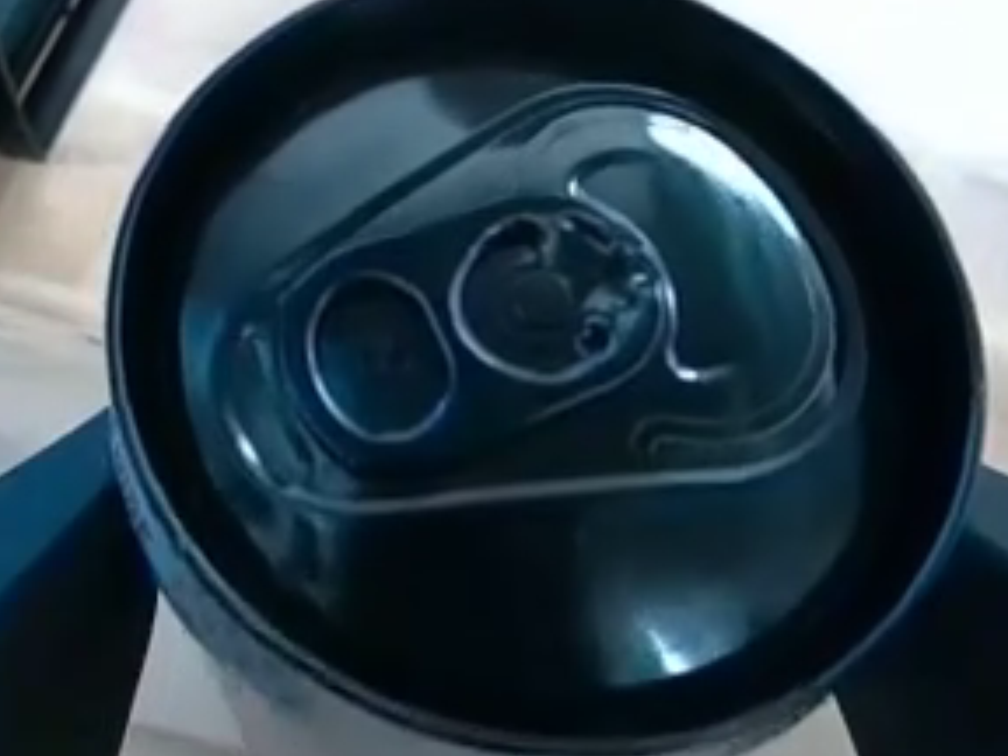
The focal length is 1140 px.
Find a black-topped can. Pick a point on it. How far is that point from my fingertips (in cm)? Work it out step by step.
Where the fingertips would meet: pixel (465, 460), depth ≈ 11.0 cm
Black-topped can: pixel (551, 351), depth ≈ 7.7 cm
Forward = object depth - fingertip depth = 7.7 - 11.0 = -3.3 cm
Right of the fingertips ≈ 0.3 cm
Down from the fingertips ≈ -1.3 cm
Distance = sqrt(forward^2 + right^2 + down^2) = sqrt((-3.3)^2 + 0.3^2 + (-1.3)^2) = 3.6 cm
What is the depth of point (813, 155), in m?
0.09
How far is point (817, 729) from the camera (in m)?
0.21
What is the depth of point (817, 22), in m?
0.28
